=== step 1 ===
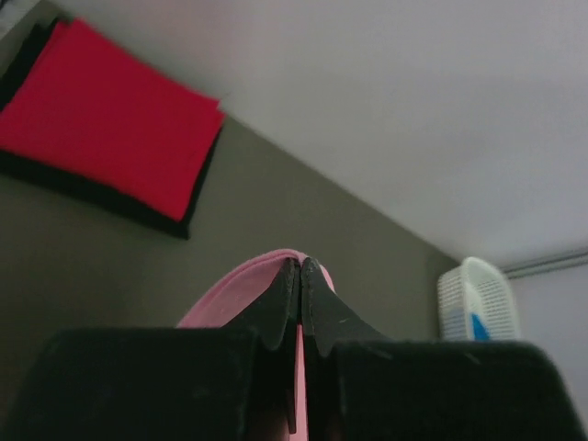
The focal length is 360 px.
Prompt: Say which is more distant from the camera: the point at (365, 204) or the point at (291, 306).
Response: The point at (365, 204).

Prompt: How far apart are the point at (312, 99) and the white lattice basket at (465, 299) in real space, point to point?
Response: 21.8 in.

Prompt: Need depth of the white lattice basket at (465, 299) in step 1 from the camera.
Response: 31.6 in.

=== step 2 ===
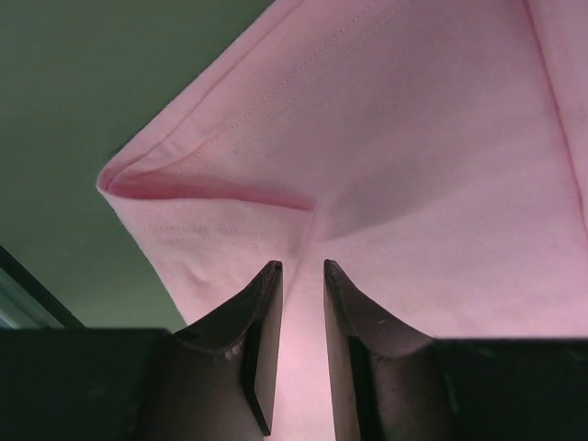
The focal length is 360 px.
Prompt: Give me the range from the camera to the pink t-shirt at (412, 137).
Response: 5.4 in.

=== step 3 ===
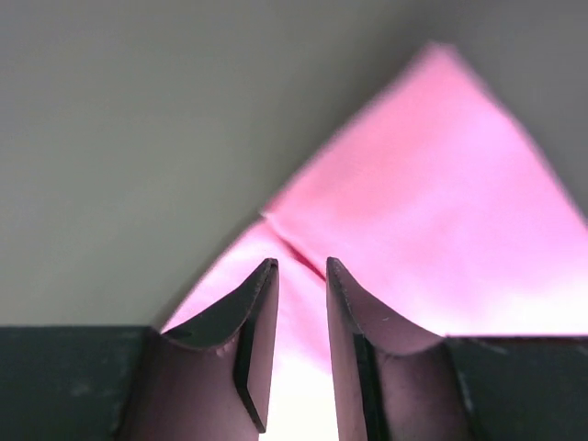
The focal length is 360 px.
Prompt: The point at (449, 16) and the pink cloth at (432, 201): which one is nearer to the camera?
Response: The point at (449, 16).

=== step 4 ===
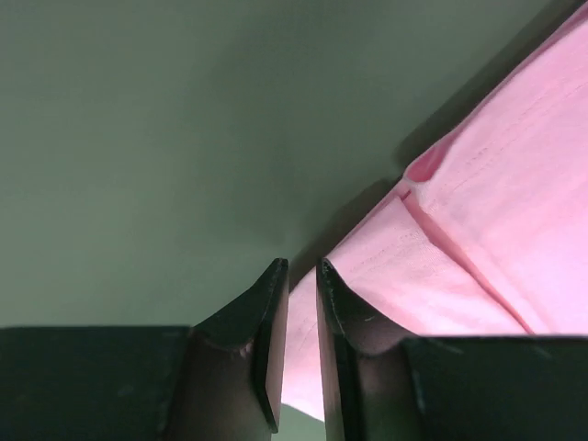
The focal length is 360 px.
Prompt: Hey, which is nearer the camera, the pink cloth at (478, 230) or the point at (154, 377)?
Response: The point at (154, 377).

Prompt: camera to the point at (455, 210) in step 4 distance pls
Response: 5.4 in.

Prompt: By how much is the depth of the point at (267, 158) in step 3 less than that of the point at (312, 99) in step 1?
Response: 16.9 in.

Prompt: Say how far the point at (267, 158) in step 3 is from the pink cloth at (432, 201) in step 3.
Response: 3.2 in.

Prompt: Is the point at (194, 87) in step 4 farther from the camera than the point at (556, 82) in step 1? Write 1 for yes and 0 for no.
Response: 0

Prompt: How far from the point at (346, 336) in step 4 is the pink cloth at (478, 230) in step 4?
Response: 3.9 in.

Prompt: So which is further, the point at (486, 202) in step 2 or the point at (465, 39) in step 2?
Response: The point at (486, 202) in step 2.

